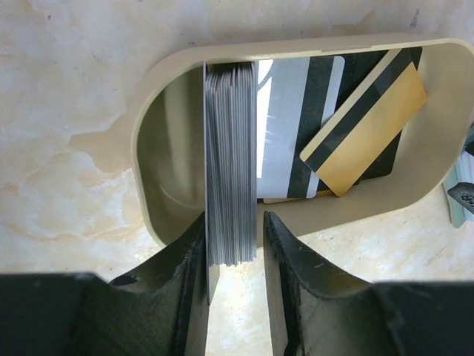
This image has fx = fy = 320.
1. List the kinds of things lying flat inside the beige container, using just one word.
Cards
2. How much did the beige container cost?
The photo can't show what the container cost, so I can't tell.
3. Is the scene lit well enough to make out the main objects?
Yes, the scene is bright enough to make out the main objects.
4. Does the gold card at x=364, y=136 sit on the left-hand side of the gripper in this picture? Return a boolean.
False
